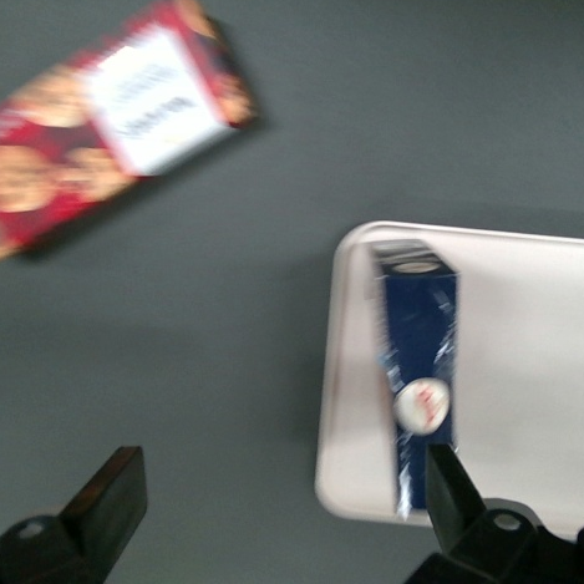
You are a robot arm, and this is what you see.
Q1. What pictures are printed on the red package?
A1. Round cookies

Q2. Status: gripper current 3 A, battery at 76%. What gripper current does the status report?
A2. 3 A

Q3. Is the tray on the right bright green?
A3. No, it's white.

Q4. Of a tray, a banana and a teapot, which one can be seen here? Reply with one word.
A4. Tray

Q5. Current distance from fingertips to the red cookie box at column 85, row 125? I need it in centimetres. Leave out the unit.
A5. 26.1

